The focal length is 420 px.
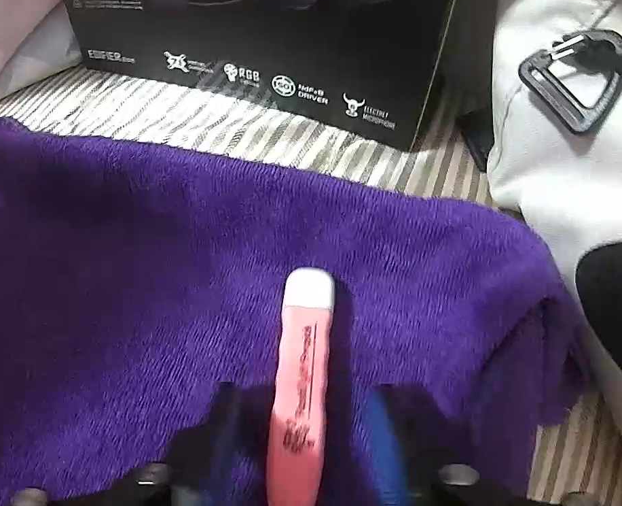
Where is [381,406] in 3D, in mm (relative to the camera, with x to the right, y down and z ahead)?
(18, 39, 101)

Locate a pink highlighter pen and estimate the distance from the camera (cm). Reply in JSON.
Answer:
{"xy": [301, 403], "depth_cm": 11.3}

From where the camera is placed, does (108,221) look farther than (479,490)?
Yes

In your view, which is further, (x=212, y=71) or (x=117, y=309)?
(x=212, y=71)

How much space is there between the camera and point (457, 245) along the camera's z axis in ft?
0.41

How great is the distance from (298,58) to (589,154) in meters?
0.12

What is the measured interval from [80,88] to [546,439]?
0.993 feet

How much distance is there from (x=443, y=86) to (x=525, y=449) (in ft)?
0.66

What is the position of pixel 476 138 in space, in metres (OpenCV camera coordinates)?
(0.084, -0.060, 0.197)

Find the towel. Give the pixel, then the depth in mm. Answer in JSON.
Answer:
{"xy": [133, 302], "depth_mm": 140}

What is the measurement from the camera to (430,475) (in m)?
0.07

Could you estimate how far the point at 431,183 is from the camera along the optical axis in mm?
184

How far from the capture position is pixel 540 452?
121mm

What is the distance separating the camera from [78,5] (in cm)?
18.1

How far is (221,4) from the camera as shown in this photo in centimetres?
16.0

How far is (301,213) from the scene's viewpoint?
0.13 m

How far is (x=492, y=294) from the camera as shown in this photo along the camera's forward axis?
0.379ft

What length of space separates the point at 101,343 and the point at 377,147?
0.482 ft

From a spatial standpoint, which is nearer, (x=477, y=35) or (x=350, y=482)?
(x=350, y=482)
